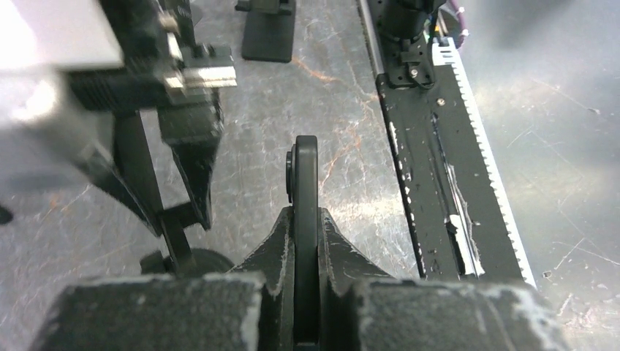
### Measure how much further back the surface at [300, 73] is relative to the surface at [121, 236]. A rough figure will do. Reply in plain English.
Subtracting the depth of the surface at [121, 236] from that of the surface at [300, 73] gives 9 cm.

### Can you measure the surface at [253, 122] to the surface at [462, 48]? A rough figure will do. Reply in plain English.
Measured point to point, the surface at [253, 122] and the surface at [462, 48] are 33 cm apart.

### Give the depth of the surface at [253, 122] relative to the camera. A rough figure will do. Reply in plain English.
From where the picture was taken, the surface at [253, 122] is about 41 cm away.

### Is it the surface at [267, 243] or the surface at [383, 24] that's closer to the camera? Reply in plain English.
Out of the surface at [267, 243] and the surface at [383, 24], closest to the camera is the surface at [267, 243].

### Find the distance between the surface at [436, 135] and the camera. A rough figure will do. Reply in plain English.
From the lens, the surface at [436, 135] is about 42 cm away.

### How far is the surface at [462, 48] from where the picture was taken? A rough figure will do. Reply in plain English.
From where the picture was taken, the surface at [462, 48] is about 47 cm away.

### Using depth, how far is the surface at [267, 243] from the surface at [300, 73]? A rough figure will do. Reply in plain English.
Measured in 3D, the distance from the surface at [267, 243] to the surface at [300, 73] is 38 cm.

